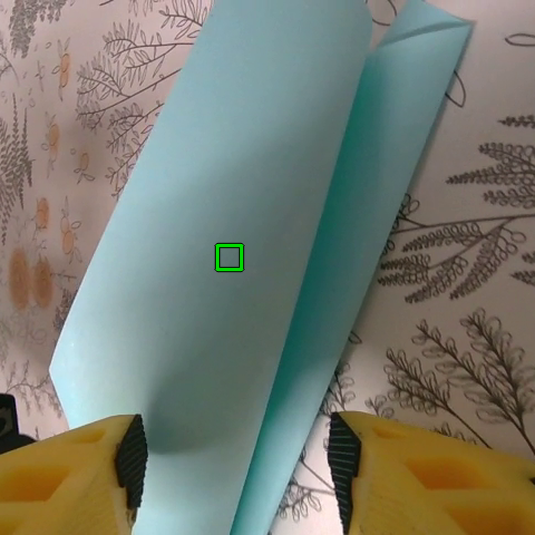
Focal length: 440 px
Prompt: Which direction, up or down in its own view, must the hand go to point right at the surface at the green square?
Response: up

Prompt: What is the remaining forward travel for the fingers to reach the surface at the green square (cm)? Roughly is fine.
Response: 2

